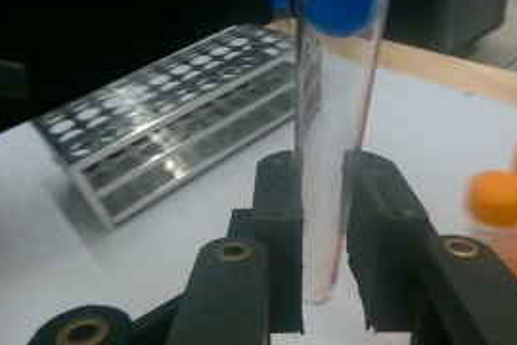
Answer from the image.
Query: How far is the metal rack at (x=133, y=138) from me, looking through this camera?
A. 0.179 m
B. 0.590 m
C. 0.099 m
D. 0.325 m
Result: D
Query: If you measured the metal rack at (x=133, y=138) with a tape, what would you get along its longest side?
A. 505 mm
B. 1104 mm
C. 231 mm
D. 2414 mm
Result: C
